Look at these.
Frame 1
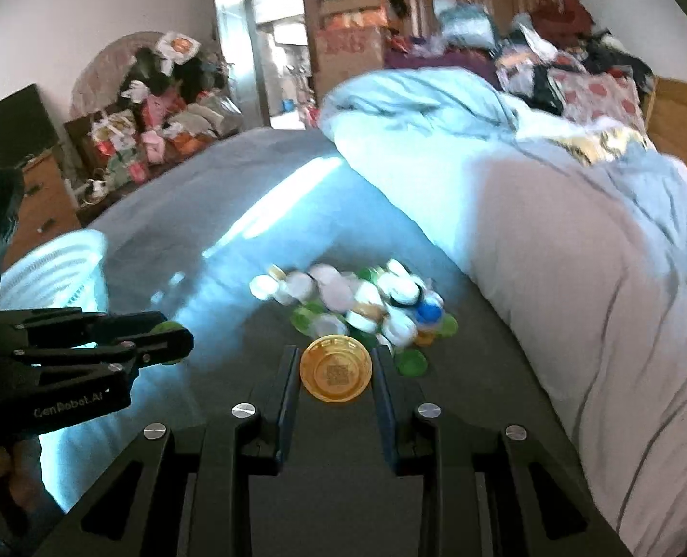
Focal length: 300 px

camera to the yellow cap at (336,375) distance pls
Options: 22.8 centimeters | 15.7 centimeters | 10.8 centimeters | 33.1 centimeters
10.8 centimeters
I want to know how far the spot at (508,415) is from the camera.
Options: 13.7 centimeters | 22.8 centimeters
22.8 centimeters
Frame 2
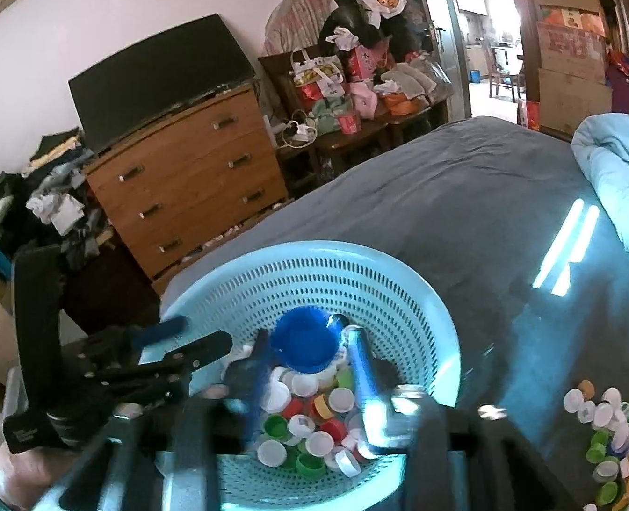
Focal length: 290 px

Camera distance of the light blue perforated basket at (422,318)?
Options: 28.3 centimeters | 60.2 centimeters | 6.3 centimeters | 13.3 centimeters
28.3 centimeters
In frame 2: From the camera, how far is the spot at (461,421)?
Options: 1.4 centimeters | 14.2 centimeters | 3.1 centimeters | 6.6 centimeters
6.6 centimeters
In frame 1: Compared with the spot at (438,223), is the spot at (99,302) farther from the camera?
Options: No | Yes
No
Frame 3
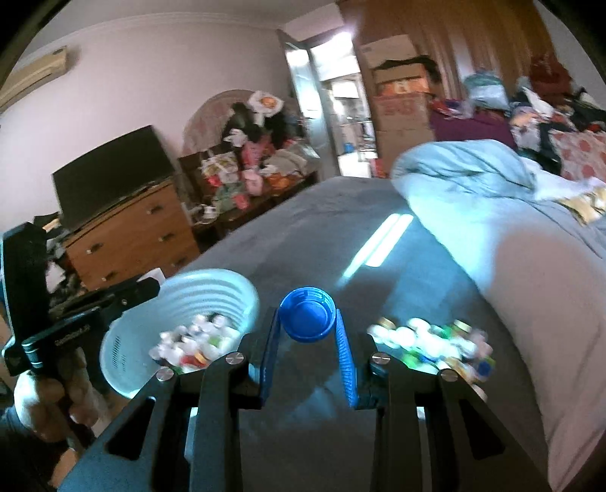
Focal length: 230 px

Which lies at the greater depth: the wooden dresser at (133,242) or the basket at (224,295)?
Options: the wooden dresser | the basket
the wooden dresser
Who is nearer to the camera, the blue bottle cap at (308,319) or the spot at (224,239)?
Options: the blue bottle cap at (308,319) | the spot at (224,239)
the blue bottle cap at (308,319)
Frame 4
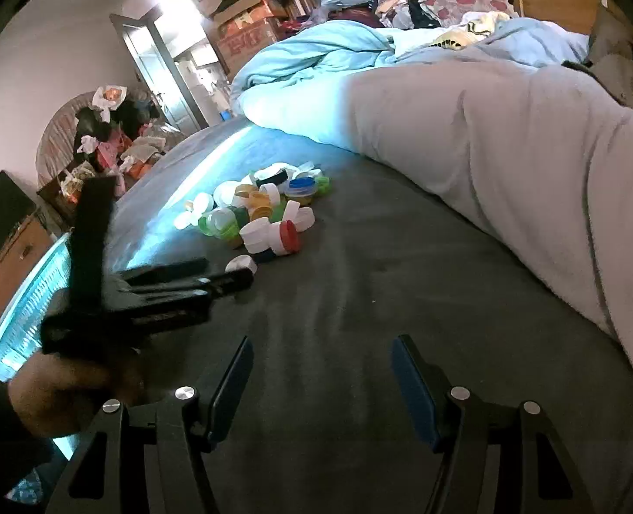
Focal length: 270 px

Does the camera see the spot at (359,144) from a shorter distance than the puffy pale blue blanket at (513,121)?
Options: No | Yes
No
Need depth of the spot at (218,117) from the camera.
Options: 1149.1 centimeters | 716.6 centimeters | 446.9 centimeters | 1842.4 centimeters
446.9 centimeters
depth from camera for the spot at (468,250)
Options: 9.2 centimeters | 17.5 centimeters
17.5 centimeters
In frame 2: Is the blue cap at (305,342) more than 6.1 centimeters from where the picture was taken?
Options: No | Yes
Yes
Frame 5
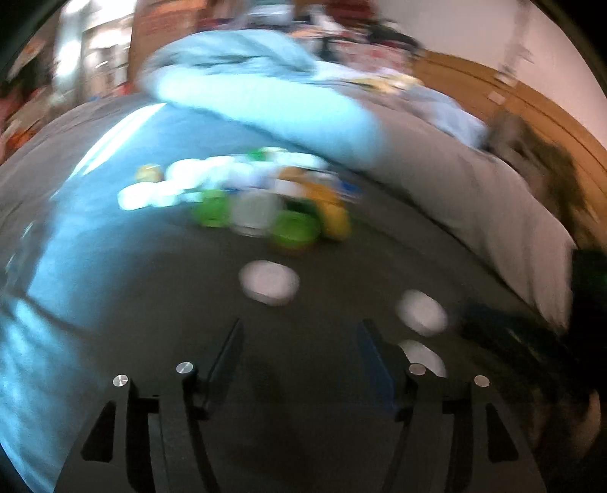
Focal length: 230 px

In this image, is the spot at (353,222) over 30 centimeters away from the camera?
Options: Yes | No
No
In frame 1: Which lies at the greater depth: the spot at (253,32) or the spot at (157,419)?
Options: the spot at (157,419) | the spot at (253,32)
the spot at (253,32)
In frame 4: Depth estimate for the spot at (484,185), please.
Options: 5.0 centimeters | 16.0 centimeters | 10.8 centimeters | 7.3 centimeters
16.0 centimeters
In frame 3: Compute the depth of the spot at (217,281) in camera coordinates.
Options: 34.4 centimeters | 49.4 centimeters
49.4 centimeters
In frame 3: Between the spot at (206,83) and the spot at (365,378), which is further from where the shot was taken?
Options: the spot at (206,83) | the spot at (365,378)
the spot at (206,83)
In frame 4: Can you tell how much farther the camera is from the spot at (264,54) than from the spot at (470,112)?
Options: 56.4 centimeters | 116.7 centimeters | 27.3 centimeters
56.4 centimeters
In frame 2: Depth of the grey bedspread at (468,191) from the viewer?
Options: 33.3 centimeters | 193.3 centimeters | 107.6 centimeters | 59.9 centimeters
59.9 centimeters
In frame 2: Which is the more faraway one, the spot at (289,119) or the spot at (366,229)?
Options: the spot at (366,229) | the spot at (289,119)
the spot at (289,119)
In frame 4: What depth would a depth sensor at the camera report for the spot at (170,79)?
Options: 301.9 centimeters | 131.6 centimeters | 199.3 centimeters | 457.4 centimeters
199.3 centimeters
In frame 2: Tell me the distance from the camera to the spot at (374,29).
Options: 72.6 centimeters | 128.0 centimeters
128.0 centimeters
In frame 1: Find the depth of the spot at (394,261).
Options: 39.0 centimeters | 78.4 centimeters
39.0 centimeters
